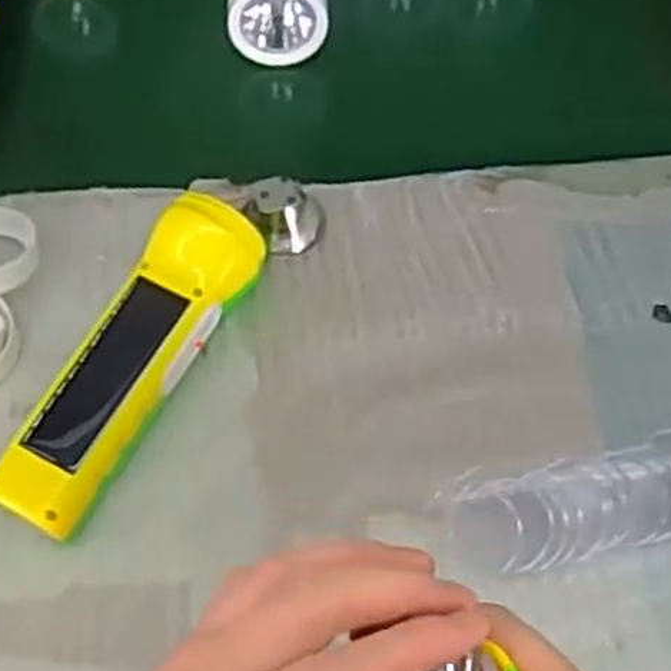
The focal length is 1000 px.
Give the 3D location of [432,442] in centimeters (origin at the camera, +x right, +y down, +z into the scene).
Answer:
(4.3, 4.8, 44.2)

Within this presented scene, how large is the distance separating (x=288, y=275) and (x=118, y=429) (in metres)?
0.11

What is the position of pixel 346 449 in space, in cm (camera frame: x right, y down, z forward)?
(0.5, 5.1, 43.9)

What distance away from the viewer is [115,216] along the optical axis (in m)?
0.49

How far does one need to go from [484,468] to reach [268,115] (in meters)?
0.25

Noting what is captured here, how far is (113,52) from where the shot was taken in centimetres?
60.3

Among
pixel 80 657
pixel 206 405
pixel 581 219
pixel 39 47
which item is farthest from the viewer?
pixel 39 47

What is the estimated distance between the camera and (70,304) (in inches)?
18.41

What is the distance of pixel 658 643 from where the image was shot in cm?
40.3

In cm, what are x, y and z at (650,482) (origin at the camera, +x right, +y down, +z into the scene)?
(13.6, 6.5, 43.4)

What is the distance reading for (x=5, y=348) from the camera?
0.44m

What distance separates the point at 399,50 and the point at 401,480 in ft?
0.96

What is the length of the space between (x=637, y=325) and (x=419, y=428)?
114 millimetres

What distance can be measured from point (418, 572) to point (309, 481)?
0.458 ft

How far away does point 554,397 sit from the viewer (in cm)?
45.1

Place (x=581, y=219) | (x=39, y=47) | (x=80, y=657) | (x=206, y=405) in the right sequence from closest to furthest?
(x=80, y=657), (x=206, y=405), (x=581, y=219), (x=39, y=47)

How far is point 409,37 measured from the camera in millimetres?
611

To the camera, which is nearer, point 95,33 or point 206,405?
point 206,405

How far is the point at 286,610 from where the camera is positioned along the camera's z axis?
276mm

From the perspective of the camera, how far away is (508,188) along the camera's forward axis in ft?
1.66

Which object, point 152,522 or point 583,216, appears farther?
point 583,216

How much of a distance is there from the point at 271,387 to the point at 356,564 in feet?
0.55
